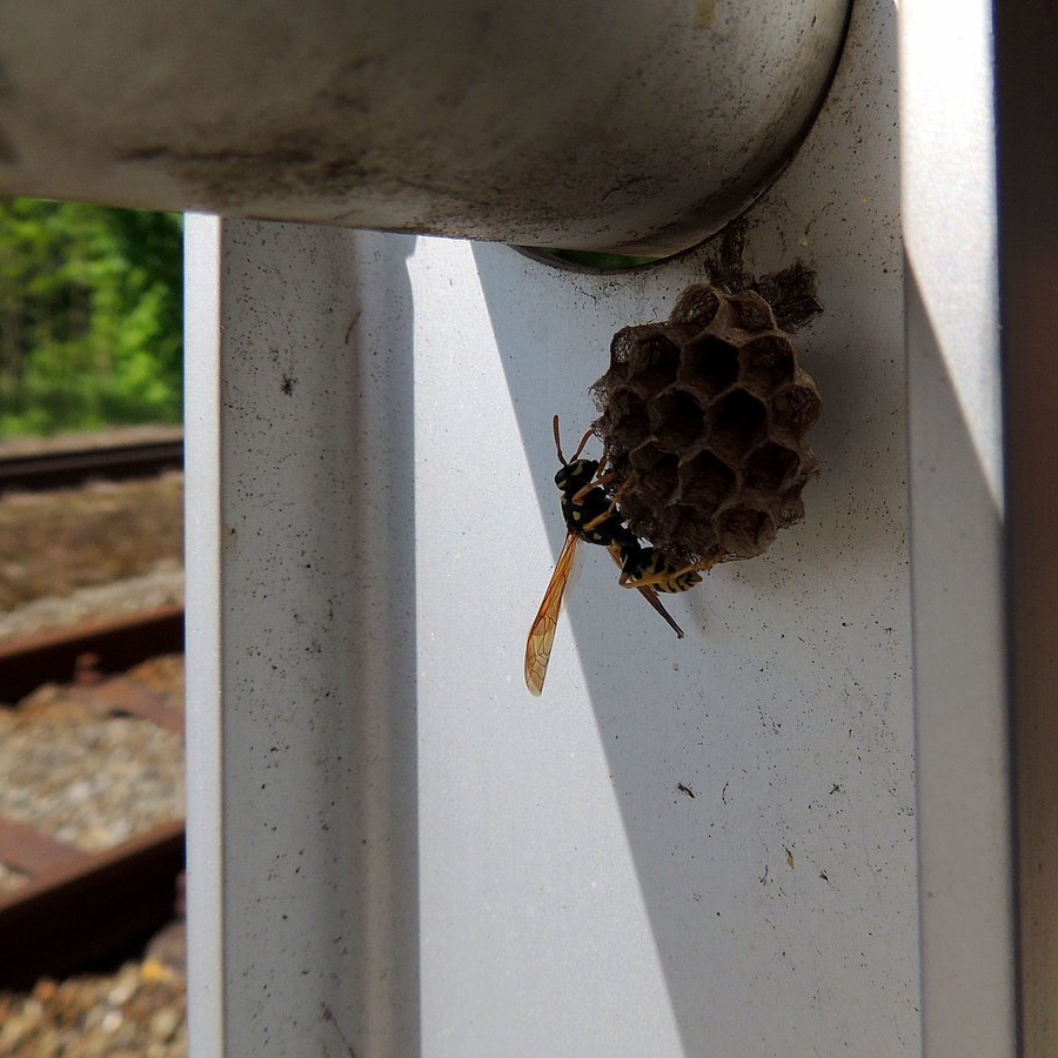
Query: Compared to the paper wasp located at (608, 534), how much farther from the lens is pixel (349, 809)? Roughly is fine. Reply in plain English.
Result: Around 30mm, I think.
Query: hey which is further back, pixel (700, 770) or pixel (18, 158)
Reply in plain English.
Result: It's pixel (700, 770).
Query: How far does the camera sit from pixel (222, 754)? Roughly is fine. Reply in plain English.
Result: 147mm.
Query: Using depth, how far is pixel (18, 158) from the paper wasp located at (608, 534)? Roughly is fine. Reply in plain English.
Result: They're about 63mm apart.
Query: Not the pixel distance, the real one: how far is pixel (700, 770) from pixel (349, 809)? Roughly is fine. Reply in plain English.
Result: Roughly 51mm.
